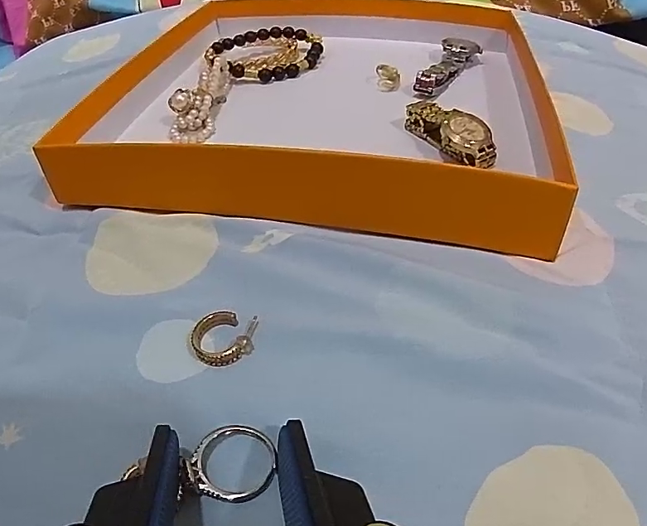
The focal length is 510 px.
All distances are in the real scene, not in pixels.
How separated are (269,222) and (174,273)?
40 mm

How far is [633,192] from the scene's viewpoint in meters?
0.198

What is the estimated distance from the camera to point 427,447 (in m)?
0.124

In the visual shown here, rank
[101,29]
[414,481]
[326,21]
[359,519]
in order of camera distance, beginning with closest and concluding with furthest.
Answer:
[359,519]
[414,481]
[326,21]
[101,29]

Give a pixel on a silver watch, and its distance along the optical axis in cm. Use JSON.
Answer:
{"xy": [449, 62], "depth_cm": 27.8}

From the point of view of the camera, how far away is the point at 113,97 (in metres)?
0.236

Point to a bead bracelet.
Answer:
[269,55]

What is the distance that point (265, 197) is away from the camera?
181 millimetres

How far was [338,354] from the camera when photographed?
0.146 metres

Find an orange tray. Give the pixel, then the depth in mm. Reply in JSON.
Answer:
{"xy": [311, 190], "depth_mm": 174}

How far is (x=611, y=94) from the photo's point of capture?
269mm

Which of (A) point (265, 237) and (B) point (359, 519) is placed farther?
(A) point (265, 237)

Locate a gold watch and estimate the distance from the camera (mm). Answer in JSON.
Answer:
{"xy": [453, 134], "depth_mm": 206}

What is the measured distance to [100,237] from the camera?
19.2cm

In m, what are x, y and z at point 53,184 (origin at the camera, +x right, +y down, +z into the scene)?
(-0.115, -0.037, 0.199)

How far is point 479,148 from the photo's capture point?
0.203 metres

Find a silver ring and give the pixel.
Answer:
(238, 465)

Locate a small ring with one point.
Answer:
[387,76]

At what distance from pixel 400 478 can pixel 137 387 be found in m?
0.080

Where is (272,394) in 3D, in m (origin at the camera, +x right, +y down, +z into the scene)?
(-0.014, 0.036, 0.138)

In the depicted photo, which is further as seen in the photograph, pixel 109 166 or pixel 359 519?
pixel 109 166
